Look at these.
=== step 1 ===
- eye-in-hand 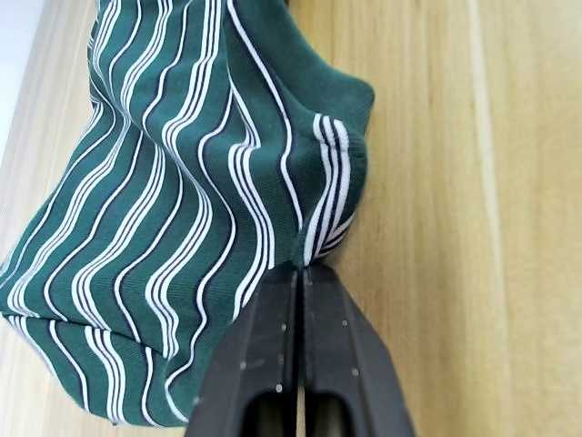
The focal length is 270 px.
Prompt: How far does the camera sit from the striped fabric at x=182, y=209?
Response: 12.0 centimeters

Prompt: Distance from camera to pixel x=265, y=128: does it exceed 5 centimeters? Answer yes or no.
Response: yes

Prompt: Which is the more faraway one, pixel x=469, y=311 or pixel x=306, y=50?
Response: pixel x=306, y=50

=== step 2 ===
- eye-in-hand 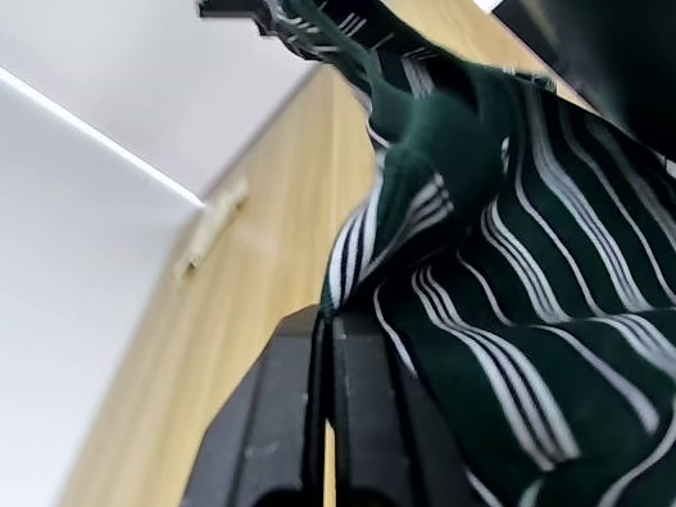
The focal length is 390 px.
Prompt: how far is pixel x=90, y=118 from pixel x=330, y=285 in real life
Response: 126.1 centimeters

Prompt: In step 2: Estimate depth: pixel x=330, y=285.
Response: 8.7 centimeters

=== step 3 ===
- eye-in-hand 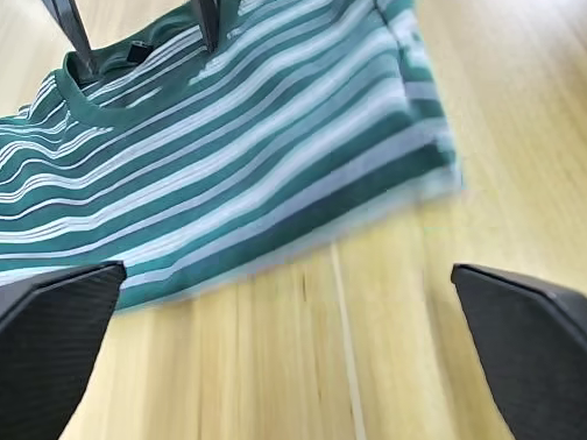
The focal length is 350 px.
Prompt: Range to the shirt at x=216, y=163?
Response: 18.1 centimeters

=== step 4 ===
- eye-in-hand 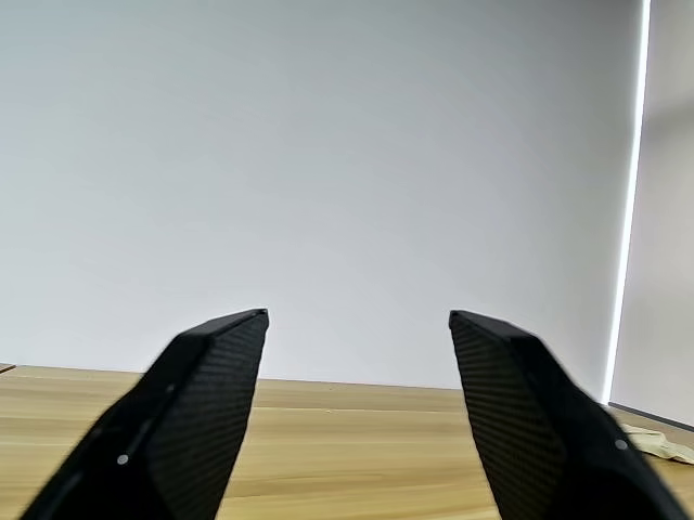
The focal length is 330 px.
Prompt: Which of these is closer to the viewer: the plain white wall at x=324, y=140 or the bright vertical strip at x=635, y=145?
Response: the plain white wall

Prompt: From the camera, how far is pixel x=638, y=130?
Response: 97.6 centimeters

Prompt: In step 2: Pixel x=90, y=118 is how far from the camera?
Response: 107.2 centimeters

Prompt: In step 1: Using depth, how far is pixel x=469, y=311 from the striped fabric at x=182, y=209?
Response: 11.1 centimeters

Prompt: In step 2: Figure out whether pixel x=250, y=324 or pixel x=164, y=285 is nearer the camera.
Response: pixel x=250, y=324

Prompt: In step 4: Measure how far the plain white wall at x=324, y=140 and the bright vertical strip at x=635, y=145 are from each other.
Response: 94.4 centimeters

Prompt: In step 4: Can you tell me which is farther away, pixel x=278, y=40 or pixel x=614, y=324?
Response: pixel x=614, y=324

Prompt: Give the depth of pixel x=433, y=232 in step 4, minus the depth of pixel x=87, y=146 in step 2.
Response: -21.3 centimeters

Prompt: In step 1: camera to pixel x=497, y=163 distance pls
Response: 7.3 centimeters

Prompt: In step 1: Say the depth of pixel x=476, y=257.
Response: 7.3 centimeters

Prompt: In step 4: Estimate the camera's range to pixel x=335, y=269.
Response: 78.2 centimeters

